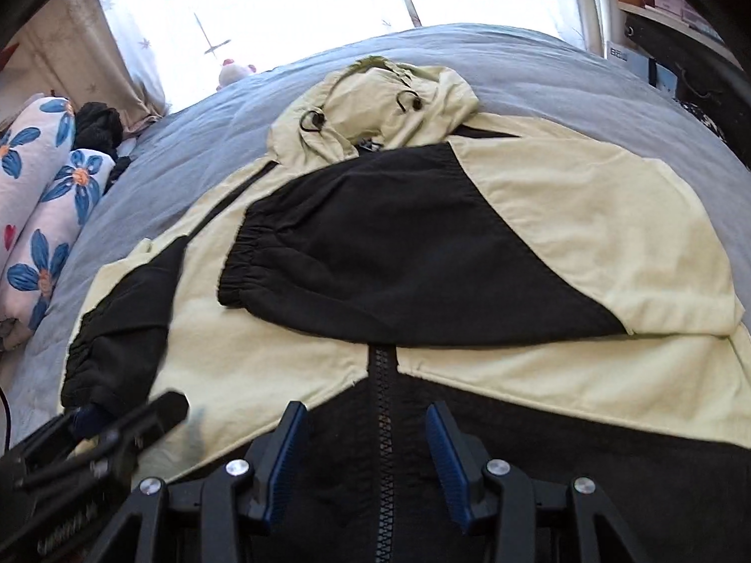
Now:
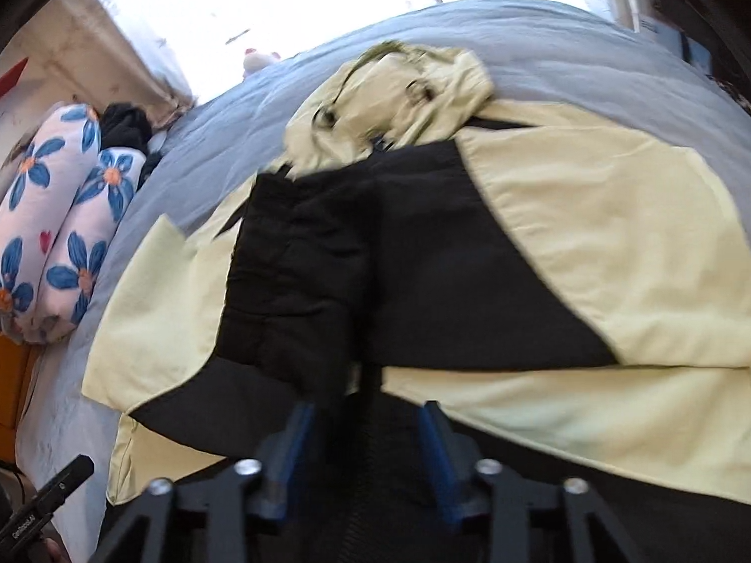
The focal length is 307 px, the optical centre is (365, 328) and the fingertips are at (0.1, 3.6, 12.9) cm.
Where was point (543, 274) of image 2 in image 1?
[542, 258]
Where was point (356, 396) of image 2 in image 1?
[367, 379]
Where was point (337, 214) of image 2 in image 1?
[335, 203]
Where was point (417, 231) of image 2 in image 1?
[419, 220]
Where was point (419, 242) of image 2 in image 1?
[422, 229]
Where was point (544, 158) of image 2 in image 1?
[530, 163]
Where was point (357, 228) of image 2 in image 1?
[356, 217]
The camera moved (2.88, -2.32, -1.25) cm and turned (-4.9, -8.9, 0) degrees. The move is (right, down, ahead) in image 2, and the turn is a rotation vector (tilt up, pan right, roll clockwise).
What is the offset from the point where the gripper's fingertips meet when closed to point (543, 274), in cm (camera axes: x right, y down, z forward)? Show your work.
In image 1: (542, 258)
Lens distortion: too large to triangulate
Estimated depth ≈ 14.7 cm
Right of the camera ≈ 9.8 cm
Down from the camera ≈ -3.0 cm
From the fingertips = (right, down, depth) - fingertips = (9.8, -3.0, 14.7) - (0.1, 3.6, 12.9) = (9.7, -6.6, 1.8) cm
Is that point where the fingertips would close? no
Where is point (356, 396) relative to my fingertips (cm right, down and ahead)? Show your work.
In image 1: (367, 379)
Lens distortion: small
With the camera's turn undone = (367, 379) rotated by (4.9, 8.9, 0) degrees = (415, 353)
Parallax in x = 415 - 356 = 59 px
Pixels from centre = 415 - 365 = 50 px
Depth = (focal length × move right - pixels from centre × move ahead) / parallax = (307 × 2.88 - 50 × (-1.25)) / 59 = (884.16 - (-62.5)) / 59 = 946.66 / 59 = 16.0 cm
Right of the camera = (x - centre x) × depth / focal length = (356 - 365) × 16.0 / 307 = -0.5 cm
Down from the camera = (y - centre y) × depth / focal length = (396 - 328) × 16.0 / 307 = 3.5 cm
From the fingertips = (right, down, depth) - fingertips = (-0.5, 3.5, 16.0) - (0.1, 3.6, 12.9) = (-0.6, -0.1, 3.1) cm
Is that point where the fingertips would close? no
